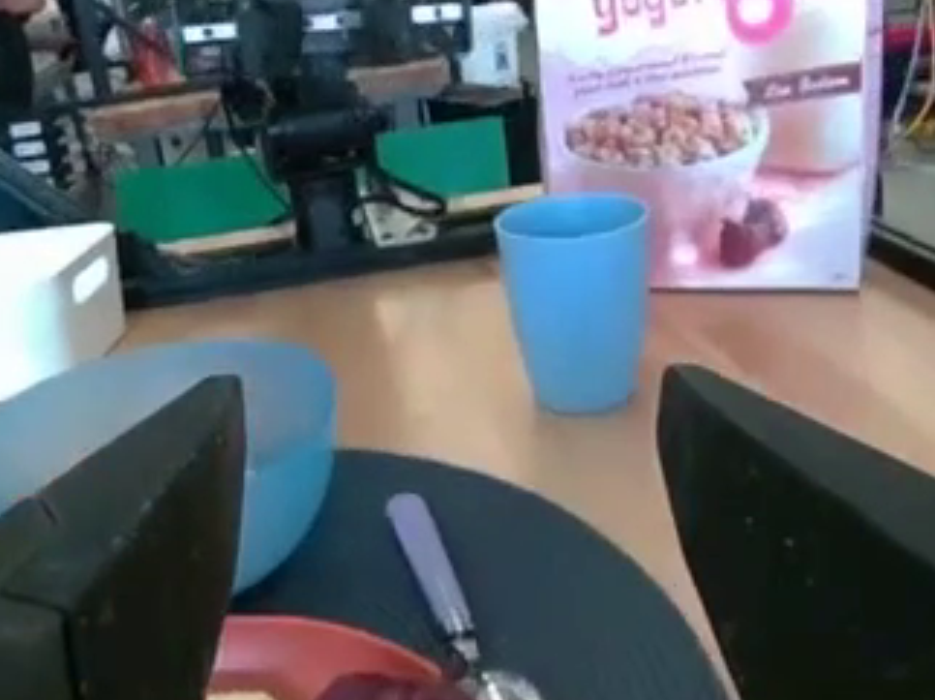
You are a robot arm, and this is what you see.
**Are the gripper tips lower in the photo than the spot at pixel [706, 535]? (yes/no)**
No.

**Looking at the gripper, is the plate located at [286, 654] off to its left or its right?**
My answer: left.

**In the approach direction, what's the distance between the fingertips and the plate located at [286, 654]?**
16.2 centimeters or so.

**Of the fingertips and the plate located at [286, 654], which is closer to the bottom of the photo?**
The plate located at [286, 654] is nearer the bottom of the photo than the fingertips.

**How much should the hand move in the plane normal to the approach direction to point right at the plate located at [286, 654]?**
The in-plane displacement from the gripper axis to the plate located at [286, 654] amounts to 3.1 centimeters left and 18.2 centimeters down.

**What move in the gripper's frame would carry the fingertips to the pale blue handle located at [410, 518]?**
The gripper should go 1.8 centimeters right, 19.2 centimeters down and 25.5 centimeters forward.

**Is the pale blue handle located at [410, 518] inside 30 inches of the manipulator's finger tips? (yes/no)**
Yes

